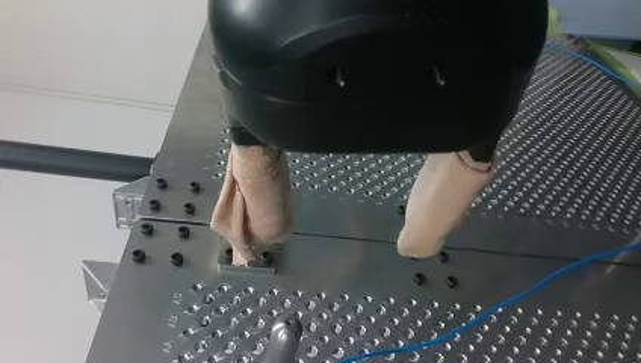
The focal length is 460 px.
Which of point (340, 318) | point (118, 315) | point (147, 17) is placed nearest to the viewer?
point (118, 315)

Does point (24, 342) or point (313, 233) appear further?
point (24, 342)

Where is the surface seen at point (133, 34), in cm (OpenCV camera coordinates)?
(-62.1, -52.4, 149.2)

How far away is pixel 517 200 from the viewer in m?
0.542

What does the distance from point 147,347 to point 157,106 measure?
1.496 metres

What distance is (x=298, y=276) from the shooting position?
15.49 inches

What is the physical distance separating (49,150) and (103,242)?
3.021ft

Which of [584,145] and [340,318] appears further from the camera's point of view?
[584,145]

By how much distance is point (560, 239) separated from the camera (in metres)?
0.502

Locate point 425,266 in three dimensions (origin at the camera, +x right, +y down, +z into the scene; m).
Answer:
(0.094, 0.067, 0.431)

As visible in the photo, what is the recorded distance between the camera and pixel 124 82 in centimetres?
160.7

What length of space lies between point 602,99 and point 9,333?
133.6 centimetres

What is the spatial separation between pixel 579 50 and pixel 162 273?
1.007 m

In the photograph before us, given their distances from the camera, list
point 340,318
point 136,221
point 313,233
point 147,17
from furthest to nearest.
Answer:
point 147,17 → point 313,233 → point 136,221 → point 340,318

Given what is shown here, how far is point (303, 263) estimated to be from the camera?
40.5 centimetres

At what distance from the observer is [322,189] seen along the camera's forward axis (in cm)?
48.5

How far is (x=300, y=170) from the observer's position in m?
0.502

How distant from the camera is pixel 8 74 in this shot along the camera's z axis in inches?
60.99

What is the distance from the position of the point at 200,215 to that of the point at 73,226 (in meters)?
1.114

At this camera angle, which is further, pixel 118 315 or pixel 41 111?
pixel 41 111

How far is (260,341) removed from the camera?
0.342 metres

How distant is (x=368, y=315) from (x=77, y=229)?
4.006 ft

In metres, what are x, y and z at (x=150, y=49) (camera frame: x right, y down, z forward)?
(-0.582, -0.487, 1.530)
